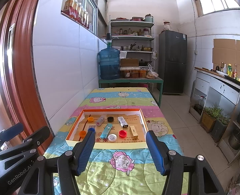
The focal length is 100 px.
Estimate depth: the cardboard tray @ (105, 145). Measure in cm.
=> It's about 30.7 cm away.
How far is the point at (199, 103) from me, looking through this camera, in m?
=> 1.258 m from the camera.
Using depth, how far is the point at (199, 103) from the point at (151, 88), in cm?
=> It comes to 128.5 cm.
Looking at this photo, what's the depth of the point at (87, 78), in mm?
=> Looks like 842 mm.
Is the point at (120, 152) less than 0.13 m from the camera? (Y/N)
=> N
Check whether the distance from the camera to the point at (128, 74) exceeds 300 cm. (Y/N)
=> N
